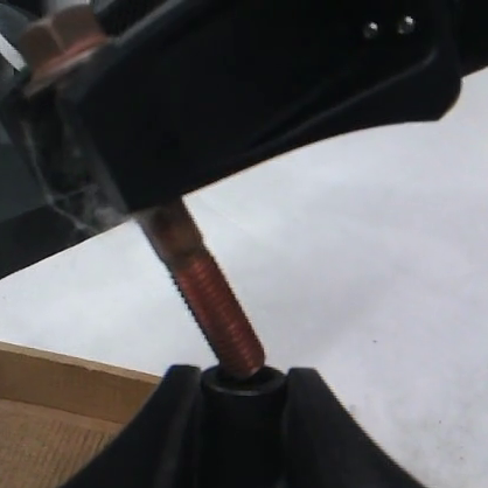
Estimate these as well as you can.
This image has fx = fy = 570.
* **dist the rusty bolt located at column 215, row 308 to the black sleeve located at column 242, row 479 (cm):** 3.2
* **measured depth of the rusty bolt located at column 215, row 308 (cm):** 10.2
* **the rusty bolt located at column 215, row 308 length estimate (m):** 0.035
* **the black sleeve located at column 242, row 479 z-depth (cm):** 10.5
